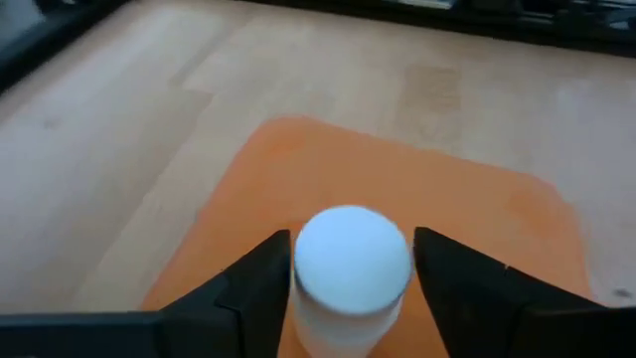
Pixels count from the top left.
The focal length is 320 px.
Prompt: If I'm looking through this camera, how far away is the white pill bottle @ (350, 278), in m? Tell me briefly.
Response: The white pill bottle @ (350, 278) sits 0.090 m from the camera.

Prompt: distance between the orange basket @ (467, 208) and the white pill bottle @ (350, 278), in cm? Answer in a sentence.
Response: In the real scene, the orange basket @ (467, 208) and the white pill bottle @ (350, 278) are separated by 13.2 cm, point to point.

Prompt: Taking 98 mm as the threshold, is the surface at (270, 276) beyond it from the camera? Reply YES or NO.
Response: NO

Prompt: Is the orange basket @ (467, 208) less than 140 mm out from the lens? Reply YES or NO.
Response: NO

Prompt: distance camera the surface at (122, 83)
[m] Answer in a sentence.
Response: Along the camera's viewing axis, the surface at (122, 83) is 0.262 m out.

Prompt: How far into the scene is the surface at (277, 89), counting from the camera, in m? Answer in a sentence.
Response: Measured from the camera, the surface at (277, 89) is 0.260 m away.

